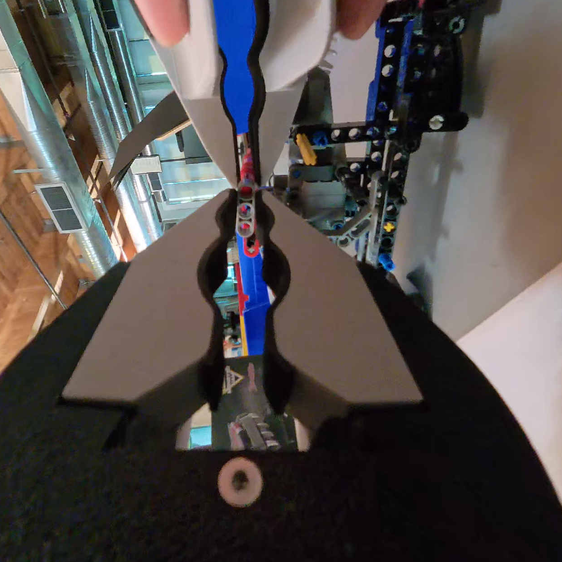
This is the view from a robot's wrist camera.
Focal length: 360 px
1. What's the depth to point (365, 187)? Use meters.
About 0.173 meters.
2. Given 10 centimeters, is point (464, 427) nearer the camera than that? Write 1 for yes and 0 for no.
1
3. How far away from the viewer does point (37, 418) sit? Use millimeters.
Roughly 61 millimeters.
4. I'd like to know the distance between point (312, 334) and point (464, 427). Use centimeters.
Approximately 3.0 centimeters.
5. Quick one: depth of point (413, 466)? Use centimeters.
6.2 centimeters or so.
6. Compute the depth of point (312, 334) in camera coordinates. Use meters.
Roughly 0.080 meters.
